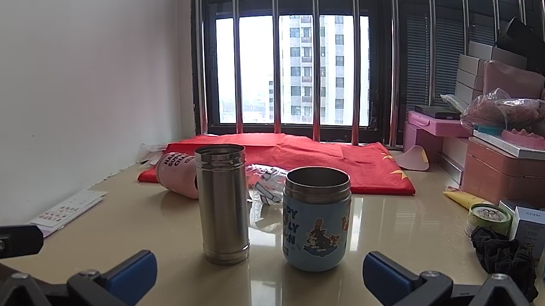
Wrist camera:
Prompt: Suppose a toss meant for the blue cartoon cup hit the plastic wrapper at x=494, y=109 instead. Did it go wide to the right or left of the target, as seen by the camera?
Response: right

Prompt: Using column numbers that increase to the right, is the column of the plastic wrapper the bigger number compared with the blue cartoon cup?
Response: yes

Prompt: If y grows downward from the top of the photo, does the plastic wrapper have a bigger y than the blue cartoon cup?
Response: no

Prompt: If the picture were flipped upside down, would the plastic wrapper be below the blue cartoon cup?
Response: yes

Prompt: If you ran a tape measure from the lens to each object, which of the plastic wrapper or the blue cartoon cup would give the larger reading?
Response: the plastic wrapper

